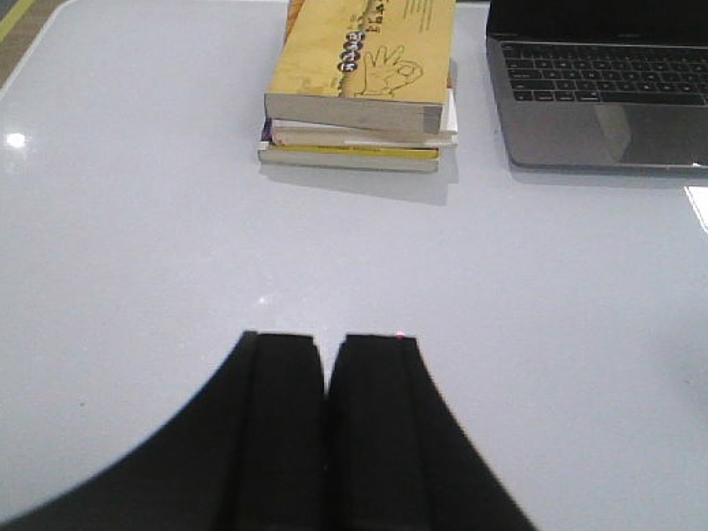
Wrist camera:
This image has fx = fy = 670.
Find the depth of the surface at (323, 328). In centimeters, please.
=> Maybe 45.7 centimeters.
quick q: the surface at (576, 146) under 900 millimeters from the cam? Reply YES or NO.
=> YES.
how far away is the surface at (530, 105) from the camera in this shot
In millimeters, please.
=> Depth: 622 millimeters.
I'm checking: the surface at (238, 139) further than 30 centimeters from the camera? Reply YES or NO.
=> YES.
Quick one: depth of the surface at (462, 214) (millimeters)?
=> 536 millimeters from the camera.
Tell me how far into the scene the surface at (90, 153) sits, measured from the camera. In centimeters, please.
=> About 57.5 centimeters.
